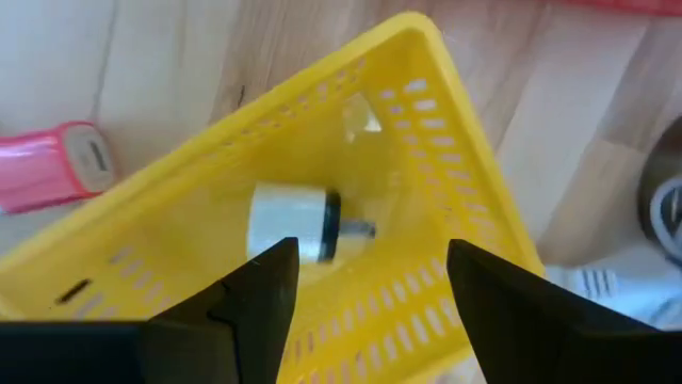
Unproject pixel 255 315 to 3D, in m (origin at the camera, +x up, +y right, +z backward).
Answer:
(-0.024, -0.017, -0.068)

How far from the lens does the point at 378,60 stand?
11.1 centimetres

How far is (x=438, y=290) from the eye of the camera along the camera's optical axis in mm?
152

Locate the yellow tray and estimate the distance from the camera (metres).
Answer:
(426, 118), 0.122 metres

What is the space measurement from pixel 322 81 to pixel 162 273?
4.57 inches

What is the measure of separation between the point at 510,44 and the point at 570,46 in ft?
0.096

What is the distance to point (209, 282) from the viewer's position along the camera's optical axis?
164 millimetres

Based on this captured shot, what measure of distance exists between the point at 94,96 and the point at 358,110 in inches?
4.30

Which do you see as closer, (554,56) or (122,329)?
(122,329)

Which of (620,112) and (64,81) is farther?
(620,112)

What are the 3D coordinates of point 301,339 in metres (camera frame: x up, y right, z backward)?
(-0.072, -0.020, -0.171)

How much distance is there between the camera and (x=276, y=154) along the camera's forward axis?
0.499ft

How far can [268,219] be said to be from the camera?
5.14 inches

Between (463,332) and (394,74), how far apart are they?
0.323 ft

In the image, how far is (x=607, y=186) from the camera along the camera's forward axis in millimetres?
178

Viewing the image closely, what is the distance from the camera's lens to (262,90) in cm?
14.8

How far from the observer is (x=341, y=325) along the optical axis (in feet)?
0.541

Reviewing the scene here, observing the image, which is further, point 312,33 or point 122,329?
point 312,33
